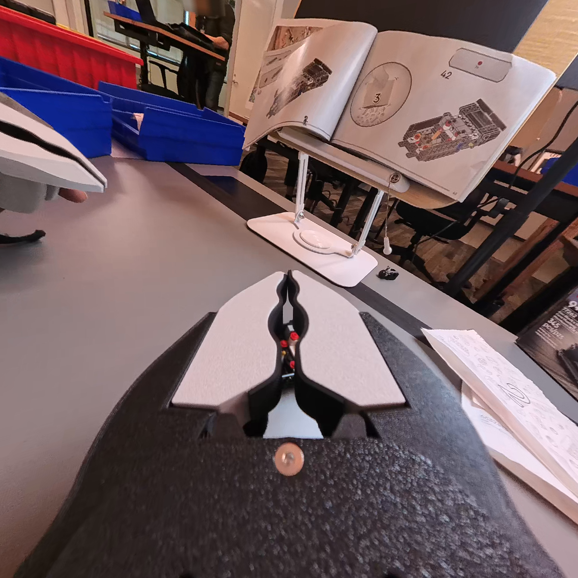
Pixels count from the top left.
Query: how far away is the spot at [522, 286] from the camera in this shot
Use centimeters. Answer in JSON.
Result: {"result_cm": 283.2}
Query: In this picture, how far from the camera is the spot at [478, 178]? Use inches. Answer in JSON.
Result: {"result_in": 9.9}
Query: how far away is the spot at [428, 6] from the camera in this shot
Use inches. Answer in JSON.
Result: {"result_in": 10.5}
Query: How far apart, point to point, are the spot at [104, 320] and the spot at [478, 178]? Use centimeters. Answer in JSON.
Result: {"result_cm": 38.7}
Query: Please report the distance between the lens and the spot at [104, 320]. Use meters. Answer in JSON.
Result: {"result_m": 0.211}
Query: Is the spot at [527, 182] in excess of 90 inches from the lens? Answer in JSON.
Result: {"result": false}
